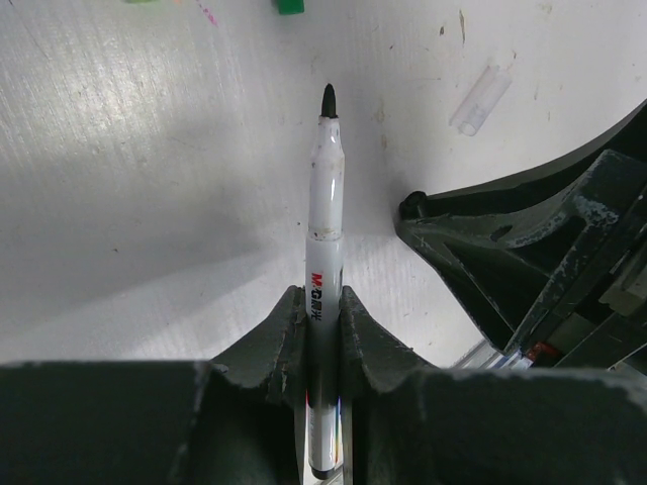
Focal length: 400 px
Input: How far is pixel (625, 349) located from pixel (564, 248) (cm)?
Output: approximately 3.3 cm
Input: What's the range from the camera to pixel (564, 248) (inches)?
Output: approximately 4.8 in
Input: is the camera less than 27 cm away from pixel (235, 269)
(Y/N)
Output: Y
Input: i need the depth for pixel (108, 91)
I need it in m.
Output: approximately 0.110 m
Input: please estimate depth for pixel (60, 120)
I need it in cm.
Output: approximately 10.6 cm
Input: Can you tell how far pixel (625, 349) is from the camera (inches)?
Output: approximately 4.4 in
